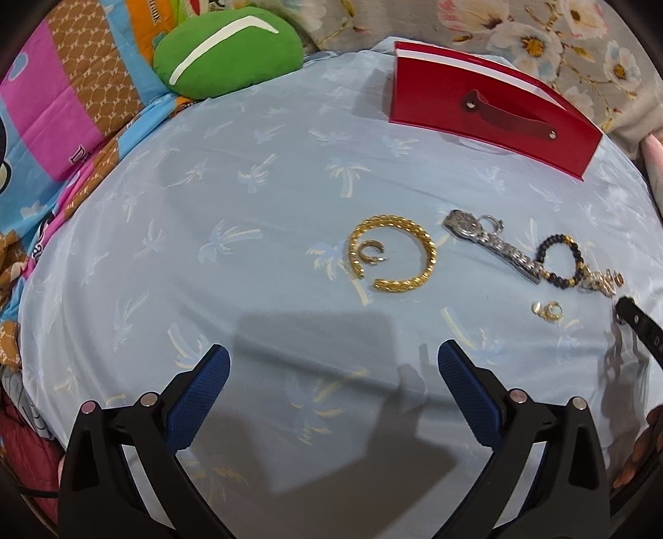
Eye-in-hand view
1. Estimate the camera's range to the spot at x=396, y=205.
(A) 194 millimetres
(B) 461 millimetres
(C) 126 millimetres
(D) 299 millimetres
A
2. How far does the spot at x=272, y=302 lie from the point of view of this shot?
(A) 39 millimetres
(B) 19 millimetres
(C) 153 millimetres
(D) 77 millimetres
C
3. closer to camera: the spot at x=198, y=373 or the spot at x=417, y=399?
(A) the spot at x=417, y=399
(B) the spot at x=198, y=373
B
4. Checking: how far is the spot at x=370, y=237 from my camera right now?
(A) 90 millimetres
(B) 177 millimetres
B
5. Is the spot at x=269, y=460 in excess of 70 millimetres from the lens?
(A) Yes
(B) No
A
6. For the log: distance between the spot at x=269, y=460 and the spot at x=396, y=205?
(A) 402 millimetres
(B) 195 millimetres
B
7. What's the length of the vector from the spot at x=450, y=371 to the spot at x=272, y=302?
(A) 108 millimetres
(B) 269 millimetres
(C) 170 millimetres
A
8. How far does the spot at x=450, y=371 lie from the point of view of this shot?
(A) 47 millimetres
(B) 406 millimetres
(C) 198 millimetres
(D) 96 millimetres
D
